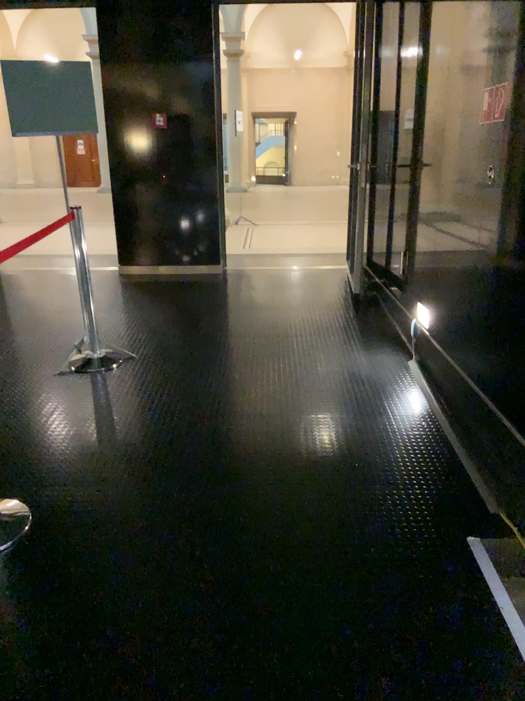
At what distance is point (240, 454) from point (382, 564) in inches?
35.6

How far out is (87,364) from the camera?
12.4 feet

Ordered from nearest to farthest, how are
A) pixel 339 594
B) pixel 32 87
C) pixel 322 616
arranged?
1. pixel 322 616
2. pixel 339 594
3. pixel 32 87

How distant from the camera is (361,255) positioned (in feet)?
15.9

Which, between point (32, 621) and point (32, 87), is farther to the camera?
point (32, 87)

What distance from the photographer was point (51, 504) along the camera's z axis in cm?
243

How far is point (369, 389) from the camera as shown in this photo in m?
3.42

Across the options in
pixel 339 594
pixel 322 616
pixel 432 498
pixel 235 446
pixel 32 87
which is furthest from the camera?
pixel 32 87

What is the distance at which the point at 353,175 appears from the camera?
475 cm

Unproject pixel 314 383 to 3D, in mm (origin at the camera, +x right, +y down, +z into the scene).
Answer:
(321, 245, 3527)

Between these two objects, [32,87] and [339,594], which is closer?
[339,594]

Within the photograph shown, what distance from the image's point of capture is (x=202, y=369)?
149 inches

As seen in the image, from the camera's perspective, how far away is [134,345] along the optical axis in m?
4.20

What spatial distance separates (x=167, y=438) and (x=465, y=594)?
5.14ft

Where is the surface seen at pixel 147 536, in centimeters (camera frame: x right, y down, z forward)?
(-44, 75, 225)

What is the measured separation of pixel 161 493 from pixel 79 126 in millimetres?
2223

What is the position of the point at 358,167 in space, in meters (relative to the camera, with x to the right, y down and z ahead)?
(0.78, -1.41, 4.69)

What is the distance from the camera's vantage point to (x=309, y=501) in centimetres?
245

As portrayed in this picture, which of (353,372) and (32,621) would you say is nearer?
(32,621)

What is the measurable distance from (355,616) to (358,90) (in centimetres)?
394

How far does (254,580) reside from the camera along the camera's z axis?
2.03 metres

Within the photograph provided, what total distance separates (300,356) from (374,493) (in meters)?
1.59

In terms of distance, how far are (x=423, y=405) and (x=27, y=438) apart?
2109mm
